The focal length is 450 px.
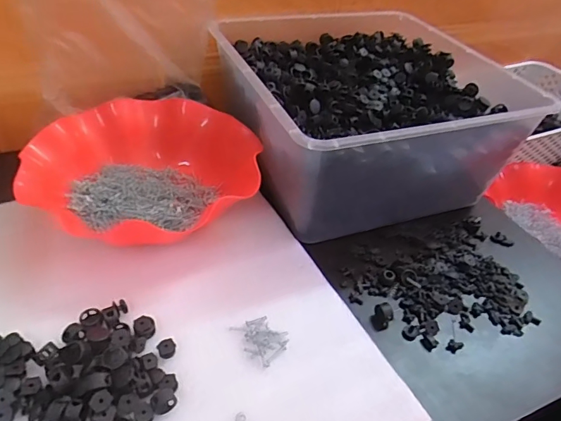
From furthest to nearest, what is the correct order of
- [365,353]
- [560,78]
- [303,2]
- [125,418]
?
[560,78]
[303,2]
[365,353]
[125,418]

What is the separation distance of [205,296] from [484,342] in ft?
0.822

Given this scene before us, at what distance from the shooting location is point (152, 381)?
0.323 m

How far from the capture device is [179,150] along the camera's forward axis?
519 millimetres

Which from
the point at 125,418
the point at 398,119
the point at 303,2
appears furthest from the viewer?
the point at 303,2

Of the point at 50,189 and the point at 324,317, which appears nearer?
the point at 324,317

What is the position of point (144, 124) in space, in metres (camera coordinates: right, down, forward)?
(-0.156, -0.099, 0.516)

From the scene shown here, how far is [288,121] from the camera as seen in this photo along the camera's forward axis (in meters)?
0.381

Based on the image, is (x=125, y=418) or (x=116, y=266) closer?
(x=125, y=418)

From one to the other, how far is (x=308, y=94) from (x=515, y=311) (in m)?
0.304

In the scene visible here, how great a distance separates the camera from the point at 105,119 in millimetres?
504

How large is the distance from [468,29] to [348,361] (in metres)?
0.803

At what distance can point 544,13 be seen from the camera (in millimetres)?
783

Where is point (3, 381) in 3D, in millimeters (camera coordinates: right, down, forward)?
(-195, 121, 315)

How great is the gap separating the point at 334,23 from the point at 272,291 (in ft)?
1.335

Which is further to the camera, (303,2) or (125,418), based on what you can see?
(303,2)

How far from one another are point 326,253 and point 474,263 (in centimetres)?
15.4

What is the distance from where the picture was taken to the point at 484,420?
343 mm

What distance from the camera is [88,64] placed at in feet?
1.588

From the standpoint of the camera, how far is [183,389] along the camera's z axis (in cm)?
33.3

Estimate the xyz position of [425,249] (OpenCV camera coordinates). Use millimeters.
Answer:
(154, 41, 475)

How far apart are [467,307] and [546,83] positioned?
63.1 centimetres

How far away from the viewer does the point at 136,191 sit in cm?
47.4
